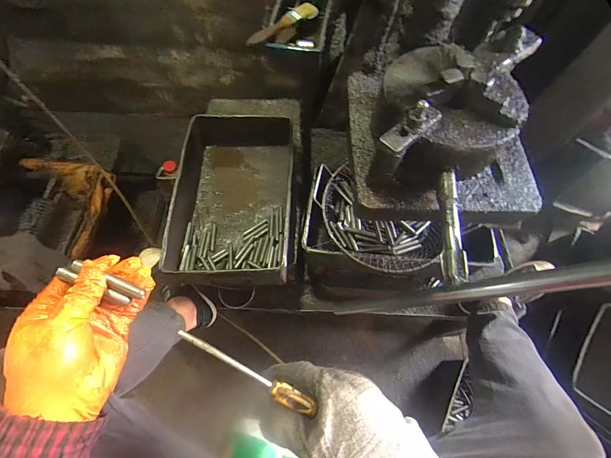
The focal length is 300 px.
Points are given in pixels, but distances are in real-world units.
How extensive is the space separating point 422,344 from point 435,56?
1.145m

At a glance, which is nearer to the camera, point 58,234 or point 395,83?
point 395,83

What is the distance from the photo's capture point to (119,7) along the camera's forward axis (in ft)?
4.006

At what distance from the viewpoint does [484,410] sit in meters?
0.491

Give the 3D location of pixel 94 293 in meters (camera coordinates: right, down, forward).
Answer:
(-0.192, 0.059, 0.273)

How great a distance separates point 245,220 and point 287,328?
0.679m

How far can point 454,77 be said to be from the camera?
0.376 m

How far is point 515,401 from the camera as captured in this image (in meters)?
0.490

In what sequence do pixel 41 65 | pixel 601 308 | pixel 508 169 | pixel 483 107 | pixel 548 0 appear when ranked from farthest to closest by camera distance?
pixel 41 65 → pixel 548 0 → pixel 601 308 → pixel 508 169 → pixel 483 107

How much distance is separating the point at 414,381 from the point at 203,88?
65.97 inches

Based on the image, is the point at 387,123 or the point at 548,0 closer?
the point at 387,123

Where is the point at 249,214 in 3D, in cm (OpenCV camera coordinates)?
(-15.3, -4.0, 82.7)

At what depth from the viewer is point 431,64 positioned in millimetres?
441

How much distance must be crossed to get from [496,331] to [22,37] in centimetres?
222.6

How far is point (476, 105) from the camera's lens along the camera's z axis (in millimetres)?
391

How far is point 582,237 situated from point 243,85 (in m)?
1.674

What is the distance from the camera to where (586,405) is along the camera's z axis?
3.194 ft

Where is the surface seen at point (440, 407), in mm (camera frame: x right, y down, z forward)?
(527, 699, 1179)

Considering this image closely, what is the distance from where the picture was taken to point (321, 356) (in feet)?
4.232

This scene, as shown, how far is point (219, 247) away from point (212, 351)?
0.529 meters

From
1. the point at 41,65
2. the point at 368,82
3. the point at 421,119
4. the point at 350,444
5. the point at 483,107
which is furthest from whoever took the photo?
the point at 41,65

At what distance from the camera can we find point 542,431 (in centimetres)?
43.2

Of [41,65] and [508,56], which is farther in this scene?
[41,65]
